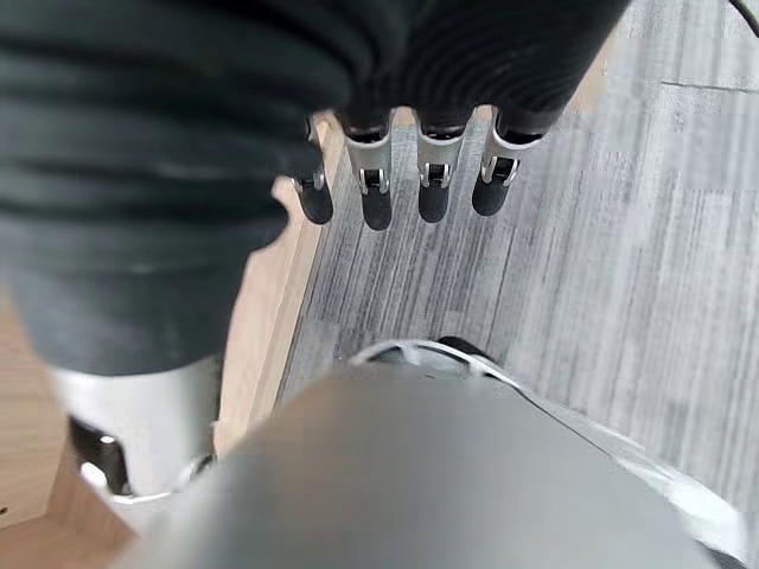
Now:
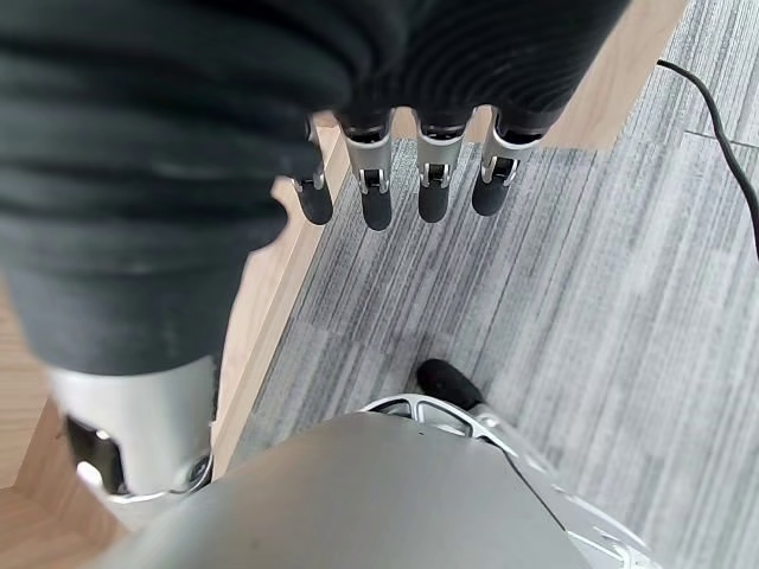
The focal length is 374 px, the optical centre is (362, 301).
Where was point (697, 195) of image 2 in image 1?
[684, 141]
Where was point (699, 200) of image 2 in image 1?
[686, 146]
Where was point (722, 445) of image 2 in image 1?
[743, 383]
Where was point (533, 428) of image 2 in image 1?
[553, 391]
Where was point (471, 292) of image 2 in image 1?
[474, 267]
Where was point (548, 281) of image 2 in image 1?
[549, 246]
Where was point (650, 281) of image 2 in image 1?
[649, 232]
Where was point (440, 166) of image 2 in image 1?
on the gripper
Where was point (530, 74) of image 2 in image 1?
on the gripper
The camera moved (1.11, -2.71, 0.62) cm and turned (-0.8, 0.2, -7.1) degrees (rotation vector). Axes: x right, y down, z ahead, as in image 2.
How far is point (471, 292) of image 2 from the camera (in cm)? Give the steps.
Match in image 1: (474, 267)
Lens distortion: small
Corrected for the turn = (474, 267) rotated by (0.8, -0.2, 7.1) degrees = (476, 276)
Shift in y = 276 - 292 = -16 px
Pixels from centre = 276 - 301 = -25 px
Depth = (focal length * move down - pixels from centre * move ahead) / shift = (374 * (-2.71) - (-25) * 0.62) / (-16) = (-1013.54 - (-15.5)) / (-16) = -998.04 / (-16) = 62.4 cm
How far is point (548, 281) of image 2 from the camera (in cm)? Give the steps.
Match in image 1: (549, 246)
Lens distortion: small
Corrected for the turn = (549, 246) rotated by (0.8, -0.2, 7.1) degrees = (553, 264)
Shift in y = 264 - 281 = -17 px
Pixels from centre = 264 - 301 = -37 px
Depth = (focal length * move down - pixels from centre * move ahead) / shift = (374 * (-2.71) - (-37) * 0.62) / (-17) = (-1013.54 - (-22.94)) / (-17) = -990.6 / (-17) = 58.3 cm
